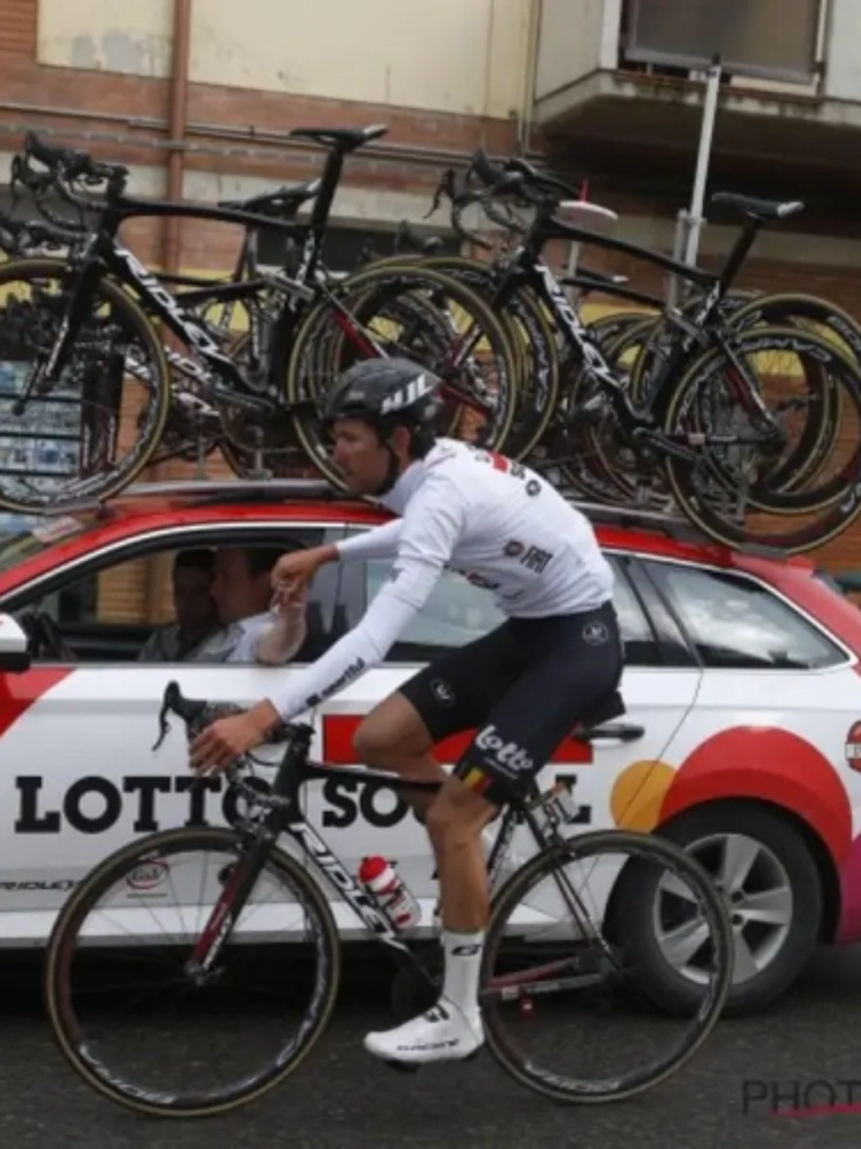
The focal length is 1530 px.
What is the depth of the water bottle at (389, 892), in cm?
407.8
